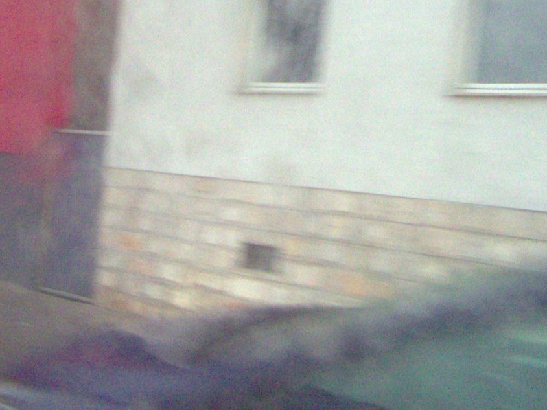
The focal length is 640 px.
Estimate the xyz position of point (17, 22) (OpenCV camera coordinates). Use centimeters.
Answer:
(-302, -208, 725)

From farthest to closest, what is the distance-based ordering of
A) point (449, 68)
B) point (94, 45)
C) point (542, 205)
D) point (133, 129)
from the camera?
1. point (94, 45)
2. point (133, 129)
3. point (449, 68)
4. point (542, 205)

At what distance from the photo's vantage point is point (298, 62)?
29.4 ft

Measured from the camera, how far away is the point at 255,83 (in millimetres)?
6117

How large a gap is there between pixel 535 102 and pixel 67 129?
491cm

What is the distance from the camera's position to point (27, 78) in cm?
717

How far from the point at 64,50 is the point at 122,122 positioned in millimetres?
1337

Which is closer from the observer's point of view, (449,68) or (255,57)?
(449,68)

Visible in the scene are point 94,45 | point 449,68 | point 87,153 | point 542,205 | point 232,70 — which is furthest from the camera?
point 94,45

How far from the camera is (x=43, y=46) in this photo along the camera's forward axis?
7.09 m

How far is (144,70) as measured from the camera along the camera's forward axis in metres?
6.49

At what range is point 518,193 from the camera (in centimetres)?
478

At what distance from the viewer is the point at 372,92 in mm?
5318

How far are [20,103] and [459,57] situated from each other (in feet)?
16.0

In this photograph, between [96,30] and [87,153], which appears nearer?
[87,153]

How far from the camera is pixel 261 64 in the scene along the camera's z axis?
6.18m

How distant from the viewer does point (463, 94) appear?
4995 mm

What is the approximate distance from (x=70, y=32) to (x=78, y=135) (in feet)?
3.76

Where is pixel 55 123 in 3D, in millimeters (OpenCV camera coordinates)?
(-2540, -918, 7198)

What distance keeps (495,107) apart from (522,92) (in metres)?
0.30

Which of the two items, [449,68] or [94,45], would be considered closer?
[449,68]

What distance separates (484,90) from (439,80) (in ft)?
1.21

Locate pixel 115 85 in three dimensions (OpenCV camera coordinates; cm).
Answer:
(-167, -121, 657)
